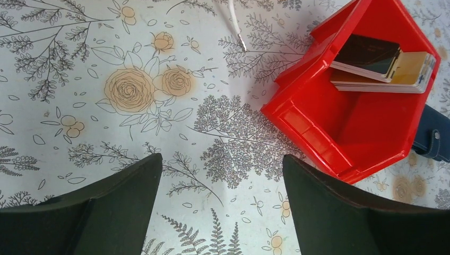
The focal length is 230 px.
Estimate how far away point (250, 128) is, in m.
0.23
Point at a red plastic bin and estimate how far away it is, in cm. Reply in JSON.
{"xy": [352, 128], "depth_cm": 26.4}
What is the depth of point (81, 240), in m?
0.07
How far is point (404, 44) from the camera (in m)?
0.25
